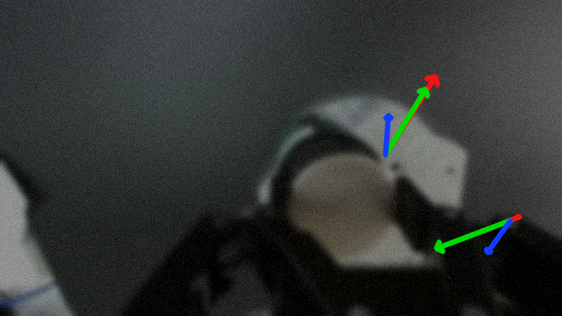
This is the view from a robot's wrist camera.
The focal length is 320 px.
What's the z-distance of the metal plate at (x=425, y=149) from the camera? Approx. 28 centimetres.
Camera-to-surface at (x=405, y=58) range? Approx. 28 centimetres.
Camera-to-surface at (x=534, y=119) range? Approx. 29 centimetres.
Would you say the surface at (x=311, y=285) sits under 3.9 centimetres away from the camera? No.
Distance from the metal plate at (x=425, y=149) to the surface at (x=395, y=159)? Approx. 3 centimetres.
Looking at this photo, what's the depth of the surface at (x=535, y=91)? Approx. 29 centimetres.
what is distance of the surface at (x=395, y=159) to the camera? Approx. 29 centimetres.
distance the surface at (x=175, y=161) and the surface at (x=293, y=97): Approx. 13 centimetres.
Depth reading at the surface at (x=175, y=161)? Approx. 32 centimetres.
